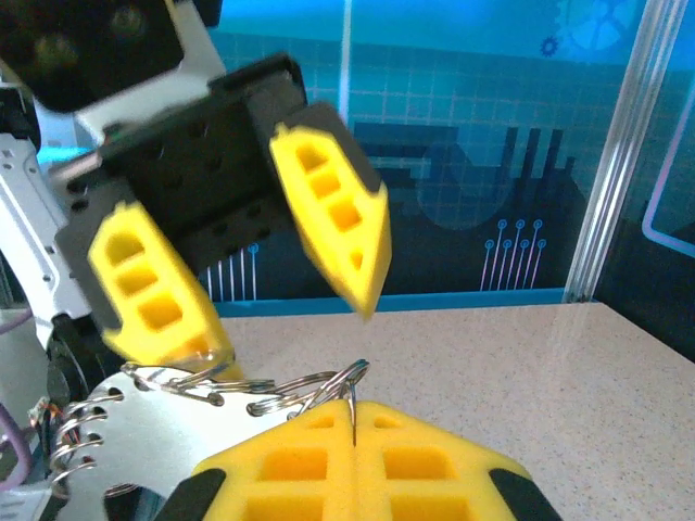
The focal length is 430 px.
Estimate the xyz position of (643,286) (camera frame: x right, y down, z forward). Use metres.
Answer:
(0.506, 0.036, 0.724)

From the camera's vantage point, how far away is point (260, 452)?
0.070 metres

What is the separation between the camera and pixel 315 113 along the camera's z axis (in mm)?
144

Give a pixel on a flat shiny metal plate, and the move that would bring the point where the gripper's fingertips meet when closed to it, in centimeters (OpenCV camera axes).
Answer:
(130, 445), offset (-6.6, 1.9, 3.2)

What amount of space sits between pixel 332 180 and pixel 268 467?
9.3 cm

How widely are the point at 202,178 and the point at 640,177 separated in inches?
31.77

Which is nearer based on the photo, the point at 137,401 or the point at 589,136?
the point at 137,401

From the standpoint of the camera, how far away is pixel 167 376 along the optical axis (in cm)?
11.4

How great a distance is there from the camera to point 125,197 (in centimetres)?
13.1

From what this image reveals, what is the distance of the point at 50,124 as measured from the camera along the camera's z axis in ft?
1.919

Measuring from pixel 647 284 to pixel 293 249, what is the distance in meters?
0.605

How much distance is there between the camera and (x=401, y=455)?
0.235 feet

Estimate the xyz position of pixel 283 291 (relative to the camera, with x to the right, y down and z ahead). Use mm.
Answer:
(-113, 46, 742)

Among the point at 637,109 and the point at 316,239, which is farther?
the point at 637,109

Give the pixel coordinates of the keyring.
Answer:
[326,389]

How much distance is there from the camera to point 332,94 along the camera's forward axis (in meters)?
0.635

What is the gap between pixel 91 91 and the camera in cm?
11.5

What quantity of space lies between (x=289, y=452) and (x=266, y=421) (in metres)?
0.047

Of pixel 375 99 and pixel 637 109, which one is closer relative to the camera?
pixel 375 99
